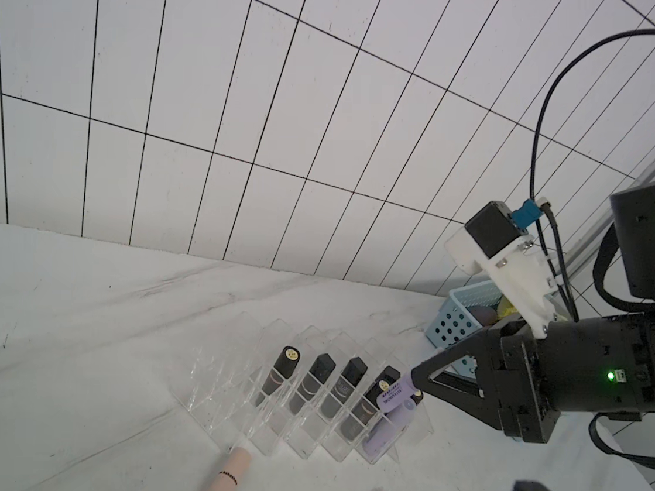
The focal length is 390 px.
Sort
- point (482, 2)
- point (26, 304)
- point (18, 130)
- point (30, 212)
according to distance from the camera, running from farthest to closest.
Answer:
point (482, 2) → point (30, 212) → point (18, 130) → point (26, 304)

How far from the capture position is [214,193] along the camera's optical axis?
1.649 feet

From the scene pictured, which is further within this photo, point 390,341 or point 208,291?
point 390,341

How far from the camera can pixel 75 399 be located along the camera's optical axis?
314 mm

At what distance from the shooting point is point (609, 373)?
214 millimetres

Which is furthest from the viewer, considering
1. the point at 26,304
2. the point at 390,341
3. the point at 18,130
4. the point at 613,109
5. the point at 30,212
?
the point at 613,109

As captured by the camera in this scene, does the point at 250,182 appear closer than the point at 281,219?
Yes

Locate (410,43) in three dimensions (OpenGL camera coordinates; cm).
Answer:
(9.2, 21.5, -49.0)

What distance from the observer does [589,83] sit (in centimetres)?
59.8

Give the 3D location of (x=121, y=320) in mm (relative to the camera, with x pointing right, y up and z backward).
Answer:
(-219, -75, -396)

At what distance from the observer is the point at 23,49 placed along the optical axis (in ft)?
1.176

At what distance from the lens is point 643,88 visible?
632 millimetres

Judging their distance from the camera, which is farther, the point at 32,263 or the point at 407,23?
the point at 407,23

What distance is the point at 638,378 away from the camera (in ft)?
0.675

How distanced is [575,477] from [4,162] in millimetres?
785

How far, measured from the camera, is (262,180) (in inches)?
20.49

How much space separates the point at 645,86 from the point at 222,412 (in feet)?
2.345

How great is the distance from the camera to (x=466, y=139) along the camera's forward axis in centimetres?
59.2

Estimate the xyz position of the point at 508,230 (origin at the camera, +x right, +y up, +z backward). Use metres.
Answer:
(0.107, 0.006, -0.247)

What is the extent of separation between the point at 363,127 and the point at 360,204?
4.24 inches

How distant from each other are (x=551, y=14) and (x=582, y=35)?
0.198ft

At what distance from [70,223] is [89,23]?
20.6cm

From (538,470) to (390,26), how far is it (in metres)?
0.545
